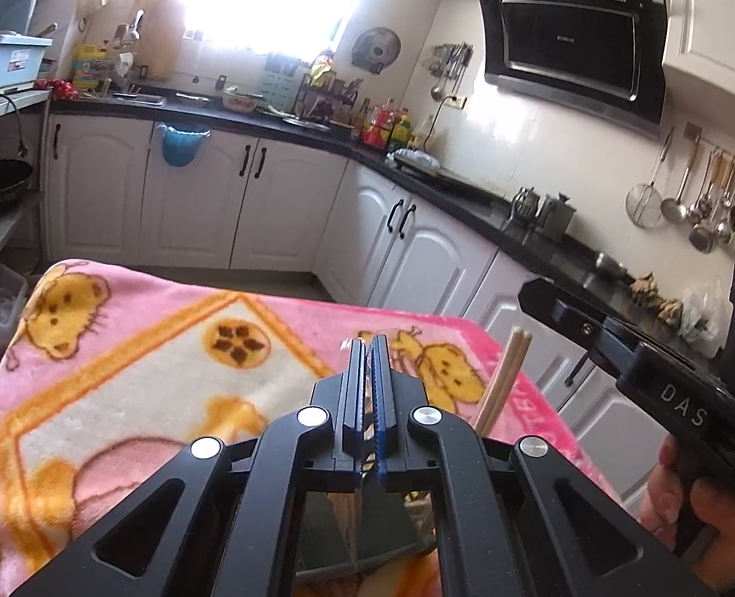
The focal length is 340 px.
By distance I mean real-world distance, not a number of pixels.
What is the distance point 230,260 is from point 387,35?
1.542 m

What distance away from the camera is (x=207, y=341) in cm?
39.6

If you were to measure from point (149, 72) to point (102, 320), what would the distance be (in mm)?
1464

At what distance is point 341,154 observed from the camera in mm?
1351

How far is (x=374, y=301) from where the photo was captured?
1288 mm

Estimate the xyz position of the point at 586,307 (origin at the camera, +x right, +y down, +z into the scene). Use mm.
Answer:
(102, 6, 134)

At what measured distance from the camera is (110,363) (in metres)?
0.297

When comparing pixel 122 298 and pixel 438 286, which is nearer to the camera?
pixel 122 298

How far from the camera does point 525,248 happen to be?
0.774m

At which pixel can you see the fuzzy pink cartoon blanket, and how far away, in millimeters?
(142, 360), 325 millimeters

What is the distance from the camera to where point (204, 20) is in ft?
3.636

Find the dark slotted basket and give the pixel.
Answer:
(363, 536)

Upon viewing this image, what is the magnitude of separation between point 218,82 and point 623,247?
1934 millimetres

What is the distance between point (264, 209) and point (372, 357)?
4.397ft

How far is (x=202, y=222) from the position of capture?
1.211 metres

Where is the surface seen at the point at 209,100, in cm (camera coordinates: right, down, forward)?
(-72.3, -88.8, 123.5)

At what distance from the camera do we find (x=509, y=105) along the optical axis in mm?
1325

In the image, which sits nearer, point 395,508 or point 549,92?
point 395,508

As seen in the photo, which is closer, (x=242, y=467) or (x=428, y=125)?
(x=242, y=467)
